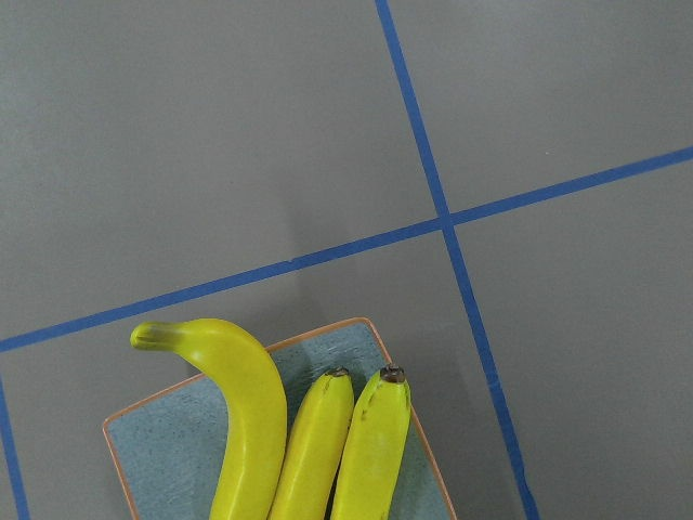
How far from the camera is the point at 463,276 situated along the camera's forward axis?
415 millimetres

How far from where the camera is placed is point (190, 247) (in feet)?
1.407

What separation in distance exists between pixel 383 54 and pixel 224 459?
0.348 meters

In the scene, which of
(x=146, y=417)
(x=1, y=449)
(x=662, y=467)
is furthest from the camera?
(x=1, y=449)

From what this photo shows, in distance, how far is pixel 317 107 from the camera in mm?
432

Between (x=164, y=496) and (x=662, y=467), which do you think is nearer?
(x=164, y=496)

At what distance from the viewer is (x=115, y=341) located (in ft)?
1.401

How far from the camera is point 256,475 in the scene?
0.341 m

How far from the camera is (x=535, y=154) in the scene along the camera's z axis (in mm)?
419

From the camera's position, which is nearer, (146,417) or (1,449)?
(146,417)

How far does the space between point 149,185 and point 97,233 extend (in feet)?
0.200

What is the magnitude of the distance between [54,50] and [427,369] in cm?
43.1

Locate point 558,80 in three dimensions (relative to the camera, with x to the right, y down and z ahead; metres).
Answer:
(0.178, -0.153, 0.422)

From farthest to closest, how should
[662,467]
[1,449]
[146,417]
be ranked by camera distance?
[1,449], [662,467], [146,417]

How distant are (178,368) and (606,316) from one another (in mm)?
356

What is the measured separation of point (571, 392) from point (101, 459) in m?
0.392

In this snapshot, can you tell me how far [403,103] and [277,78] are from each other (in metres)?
0.111

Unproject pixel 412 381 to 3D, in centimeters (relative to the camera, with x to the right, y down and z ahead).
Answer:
(5.4, 9.8, 41.1)

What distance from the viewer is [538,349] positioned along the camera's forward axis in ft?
1.338

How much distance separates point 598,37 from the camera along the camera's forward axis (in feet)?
1.388

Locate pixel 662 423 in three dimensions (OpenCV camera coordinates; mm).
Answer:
(251, 128, 399)

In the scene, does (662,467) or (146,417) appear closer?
(146,417)

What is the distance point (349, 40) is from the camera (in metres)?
0.434
